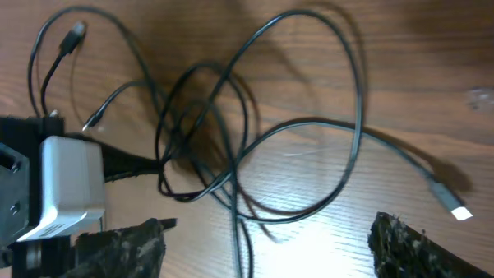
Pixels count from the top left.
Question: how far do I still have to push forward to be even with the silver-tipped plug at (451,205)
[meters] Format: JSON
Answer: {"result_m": 0.084}

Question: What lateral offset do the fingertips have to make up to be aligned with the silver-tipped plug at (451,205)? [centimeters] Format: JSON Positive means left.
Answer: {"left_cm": -13.6}

